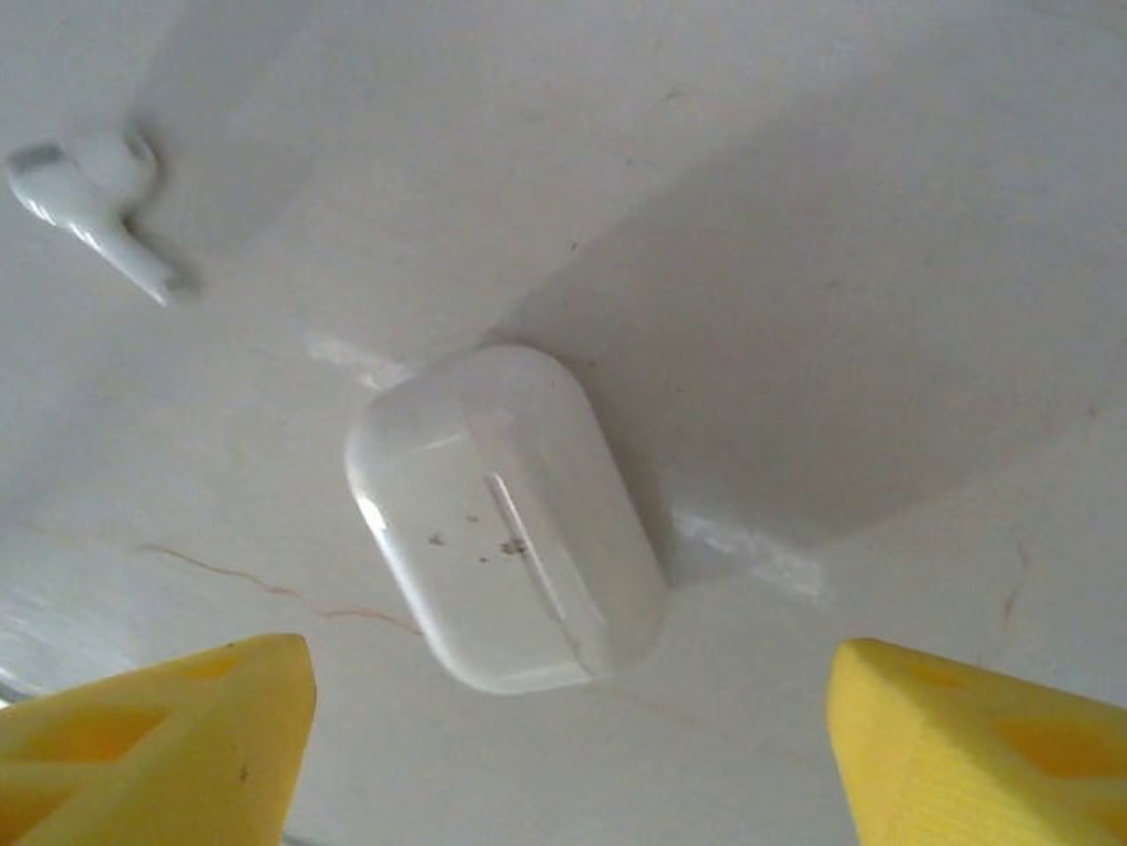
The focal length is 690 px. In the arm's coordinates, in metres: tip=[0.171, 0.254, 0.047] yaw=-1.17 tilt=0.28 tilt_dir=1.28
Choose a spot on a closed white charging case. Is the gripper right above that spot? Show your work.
Closed white charging case: pixel (508, 520)
Where the gripper would land: (595, 595)
Offset right in the picture ≈ -0.014 m
Offset up in the picture ≈ 0.013 m
Picture right, in the arm's axes = (cos(yaw), sin(yaw)) = (cos(-1.17), sin(-1.17)) = (0.390, -0.921)
Picture up, in the arm's axes = (-sin(yaw), cos(yaw)) = (0.921, 0.390)
Move = offset right × picture right + offset up × picture up = -0.014 × (0.390, -0.921) + 0.013 × (0.921, 0.390) = (0.007, 0.018) m
New position = tip + move = (0.171, 0.254) + (0.007, 0.018) = (0.178, 0.272) m
Distance to move = √(0.007² + 0.018²) = 0.019 m
Lined up (within 0.02 m)? 0.019 < 0.02, so yes
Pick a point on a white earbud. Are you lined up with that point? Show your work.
White earbud: pixel (88, 203)
Where the gripper would land: (595, 595)
Offset right in the picture ≈ -0.091 m
Offset up in the picture ≈ 0.061 m
Picture right, in the arm's axes = (cos(yaw), sin(yaw)) = (cos(-1.17), sin(-1.17)) = (0.390, -0.921)
Picture up, in the arm's axes = (-sin(yaw), cos(yaw)) = (0.921, 0.390)
Move = offset right × picture right + offset up × picture up = -0.091 × (0.390, -0.921) + 0.061 × (0.921, 0.390) = (0.021, 0.108) m
New position = tip + move = (0.171, 0.254) + (0.021, 0.108) = (0.192, 0.362) m
Distance to move = √(0.021² + 0.108²) = 0.110 m
Lined up (within 0.02 m)? 0.110 ≥ 0.02, so no
